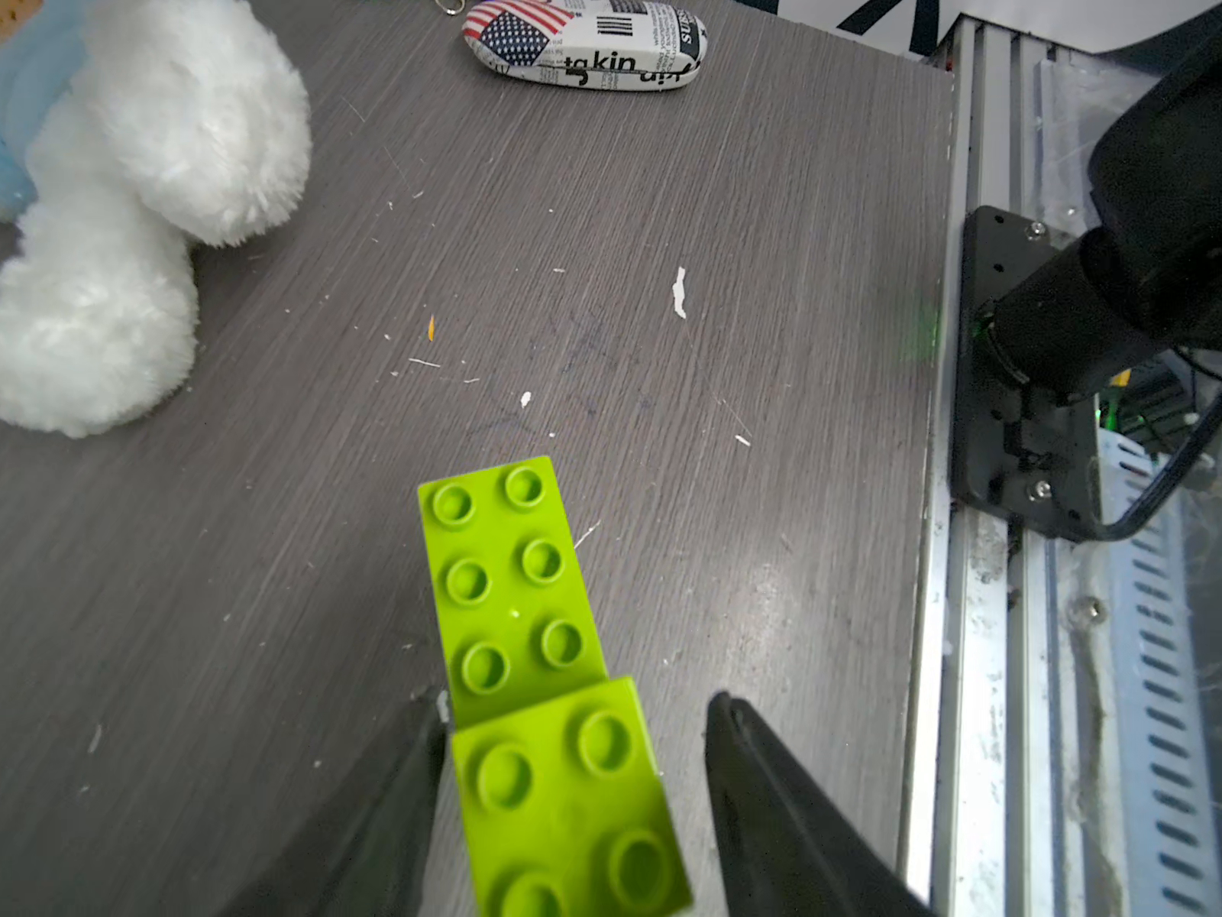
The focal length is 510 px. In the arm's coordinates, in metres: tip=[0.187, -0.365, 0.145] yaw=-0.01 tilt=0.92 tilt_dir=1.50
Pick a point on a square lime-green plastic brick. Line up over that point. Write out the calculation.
Square lime-green plastic brick: pixel (567, 823)
Spot straight below the gripper: (564, 731)
Gap right in the image ≈ -0.001 m
Gap up in the image ≈ -0.011 m
Image right, in the arm's axes = (cos(yaw), sin(yaw)) = (cos(-0.01), sin(-0.01)) = (1.000, -0.010)
Image up, in the arm's axes = (-sin(yaw), cos(yaw)) = (0.010, 1.000)
Move = gap right × image right + gap up × image up = -0.001 × (1.000, -0.010) + (-0.011) × (0.010, 1.000) = (-0.001, -0.011) m
Goal = tip + move = (0.187, -0.365) + (-0.001, -0.011) = (0.186, -0.376) m
Length of the move = √((-0.001)² + (-0.011)²) = 0.011 m
Lined up already (within 0.02 m)? 0.011 < 0.02, so yes
